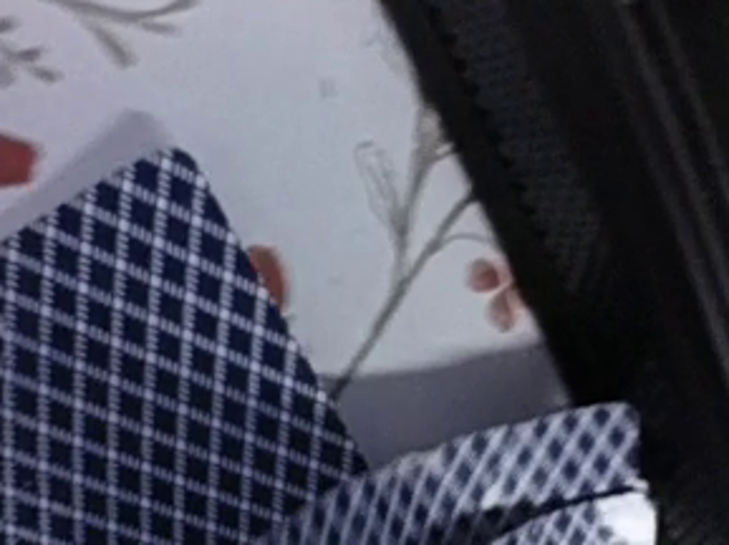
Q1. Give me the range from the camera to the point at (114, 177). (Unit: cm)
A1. 8.3 centimetres

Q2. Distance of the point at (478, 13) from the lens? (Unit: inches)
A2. 3.3 inches

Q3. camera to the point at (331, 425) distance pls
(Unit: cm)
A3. 9.3 centimetres

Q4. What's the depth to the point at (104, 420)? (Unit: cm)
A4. 8.0 centimetres

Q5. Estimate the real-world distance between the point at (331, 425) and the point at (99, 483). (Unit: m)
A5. 0.026 metres

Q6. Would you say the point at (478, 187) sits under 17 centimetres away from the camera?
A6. yes

